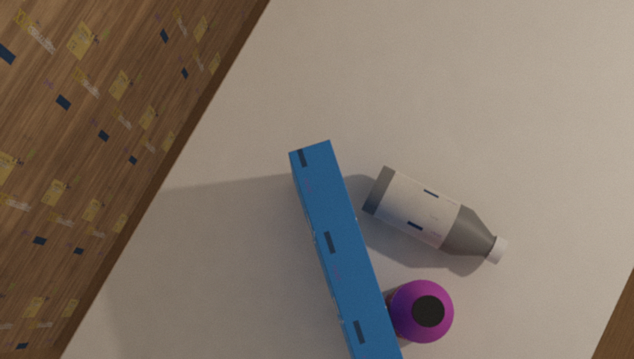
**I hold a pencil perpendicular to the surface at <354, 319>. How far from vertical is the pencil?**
0°

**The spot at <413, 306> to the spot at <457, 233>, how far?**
0.13 m

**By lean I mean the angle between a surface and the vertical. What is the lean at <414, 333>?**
32°

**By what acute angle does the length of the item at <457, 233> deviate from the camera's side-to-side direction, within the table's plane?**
27°

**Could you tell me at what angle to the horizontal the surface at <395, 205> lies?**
23°

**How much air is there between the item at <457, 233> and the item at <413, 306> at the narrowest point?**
0.04 m

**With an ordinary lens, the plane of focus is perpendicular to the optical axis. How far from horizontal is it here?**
10°

